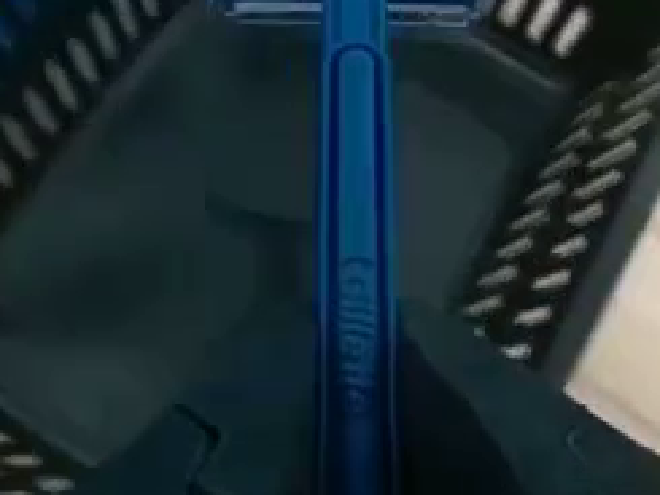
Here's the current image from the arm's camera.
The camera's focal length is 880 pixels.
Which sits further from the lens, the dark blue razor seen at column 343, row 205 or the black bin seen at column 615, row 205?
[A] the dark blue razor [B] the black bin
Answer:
B
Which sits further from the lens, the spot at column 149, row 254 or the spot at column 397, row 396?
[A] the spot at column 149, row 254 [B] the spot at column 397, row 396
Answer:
A
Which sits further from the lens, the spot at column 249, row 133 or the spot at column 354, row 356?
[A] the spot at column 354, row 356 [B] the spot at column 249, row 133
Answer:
B
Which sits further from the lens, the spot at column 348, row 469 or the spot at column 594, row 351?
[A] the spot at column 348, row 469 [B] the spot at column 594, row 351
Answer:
B
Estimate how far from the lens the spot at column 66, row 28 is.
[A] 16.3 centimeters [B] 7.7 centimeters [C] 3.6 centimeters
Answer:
A
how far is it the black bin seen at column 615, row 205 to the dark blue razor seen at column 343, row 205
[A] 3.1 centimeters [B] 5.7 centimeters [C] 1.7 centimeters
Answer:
B
